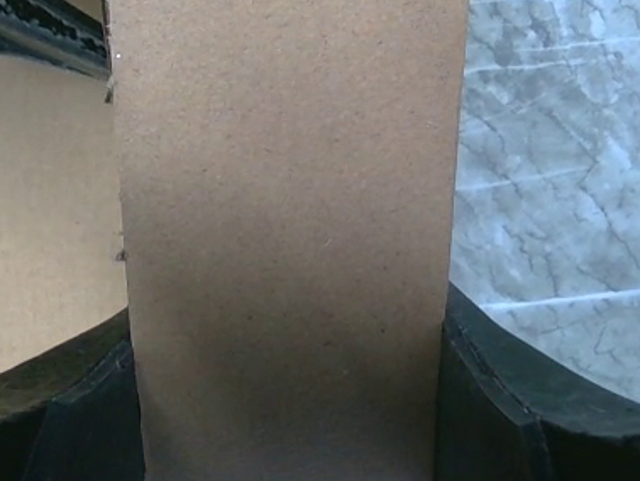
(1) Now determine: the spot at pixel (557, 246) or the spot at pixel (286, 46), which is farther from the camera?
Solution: the spot at pixel (557, 246)
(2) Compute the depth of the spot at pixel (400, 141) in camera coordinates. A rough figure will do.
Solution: 96 mm
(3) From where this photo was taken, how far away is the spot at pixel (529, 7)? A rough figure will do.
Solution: 184 mm
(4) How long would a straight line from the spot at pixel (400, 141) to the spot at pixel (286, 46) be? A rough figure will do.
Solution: 21 mm
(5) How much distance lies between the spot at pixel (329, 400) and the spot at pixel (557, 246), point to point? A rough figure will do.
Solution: 123 mm
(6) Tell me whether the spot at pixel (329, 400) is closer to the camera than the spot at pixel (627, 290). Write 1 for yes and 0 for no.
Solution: 1
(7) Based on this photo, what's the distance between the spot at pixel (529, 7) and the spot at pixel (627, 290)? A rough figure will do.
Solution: 95 mm
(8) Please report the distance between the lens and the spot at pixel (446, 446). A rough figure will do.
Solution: 114 mm
